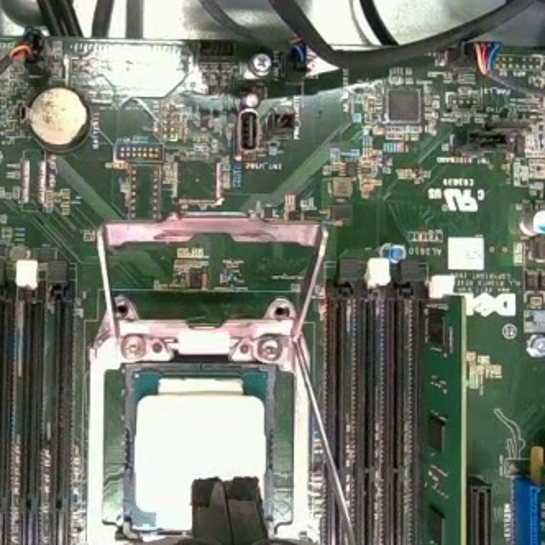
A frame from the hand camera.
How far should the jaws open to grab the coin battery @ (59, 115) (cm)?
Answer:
2.2 centimeters.
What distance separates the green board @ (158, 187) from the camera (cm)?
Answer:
23.1 centimeters.
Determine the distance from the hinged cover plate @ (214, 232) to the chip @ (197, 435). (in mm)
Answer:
70 millimeters.
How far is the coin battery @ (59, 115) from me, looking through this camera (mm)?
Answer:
225 millimeters.
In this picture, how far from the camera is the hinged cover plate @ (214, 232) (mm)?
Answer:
230 millimeters.
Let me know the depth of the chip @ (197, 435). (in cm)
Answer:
21.8 centimeters.
